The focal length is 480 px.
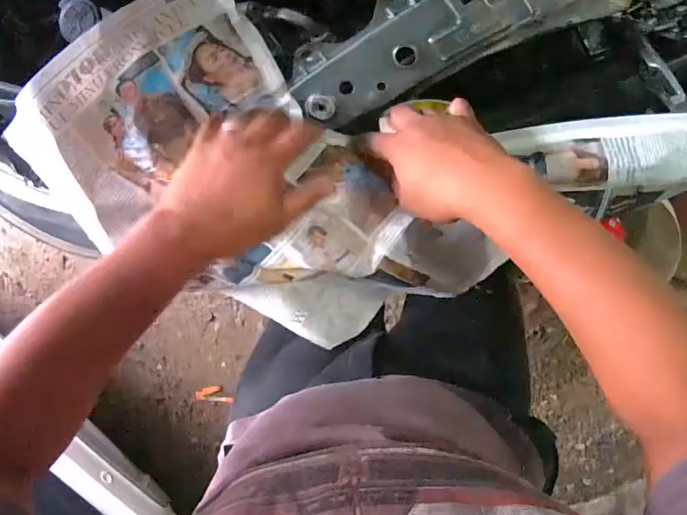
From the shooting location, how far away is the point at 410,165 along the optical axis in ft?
1.292

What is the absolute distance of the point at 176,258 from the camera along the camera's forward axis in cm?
34.4

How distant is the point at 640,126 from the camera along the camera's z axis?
419mm

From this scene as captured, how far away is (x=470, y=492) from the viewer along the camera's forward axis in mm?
235

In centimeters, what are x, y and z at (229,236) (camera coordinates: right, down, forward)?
(-8.9, -1.7, 36.8)

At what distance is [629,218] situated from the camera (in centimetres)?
92.8

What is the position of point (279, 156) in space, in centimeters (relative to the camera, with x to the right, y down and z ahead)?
(-5.5, -8.8, 40.4)

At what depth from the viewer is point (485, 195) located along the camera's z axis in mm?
345

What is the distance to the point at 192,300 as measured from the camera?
1.627m

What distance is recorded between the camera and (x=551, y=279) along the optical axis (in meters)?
0.318

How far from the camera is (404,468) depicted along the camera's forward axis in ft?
0.848

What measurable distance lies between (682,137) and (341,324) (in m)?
0.476

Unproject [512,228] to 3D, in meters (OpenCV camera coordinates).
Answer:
(0.122, -0.023, 0.331)
